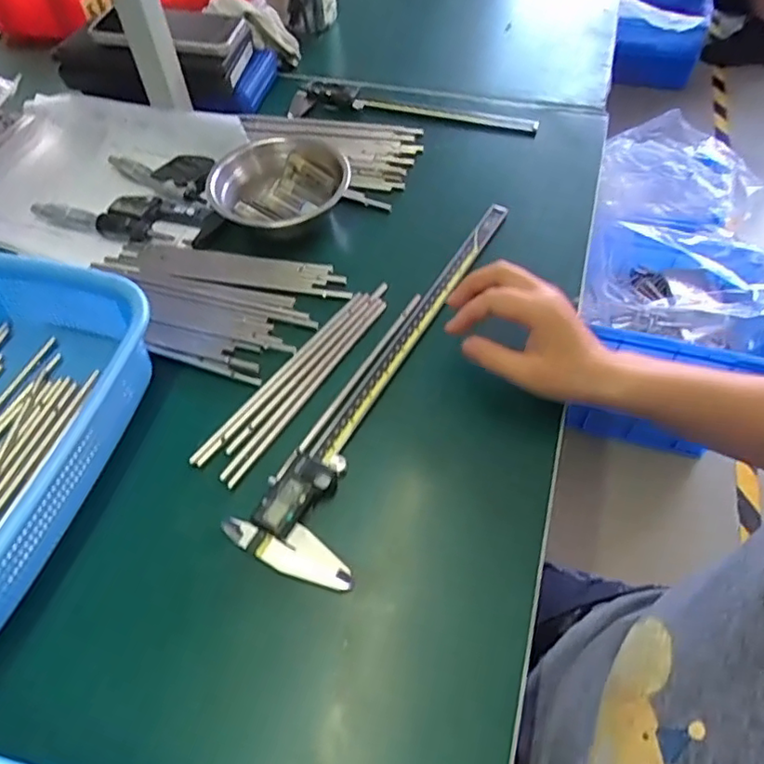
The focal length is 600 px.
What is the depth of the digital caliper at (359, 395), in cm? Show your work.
Opposite edges: (508, 210), (230, 539)
Actual size ≈ 35.0 cm
Size in the image = sqrt((508 - 230)^2 + (539 - 210)^2) = 431 px
Depth = focal length * actual size / size in the image = 600 * 35.0 / 431 = 48.7 cm
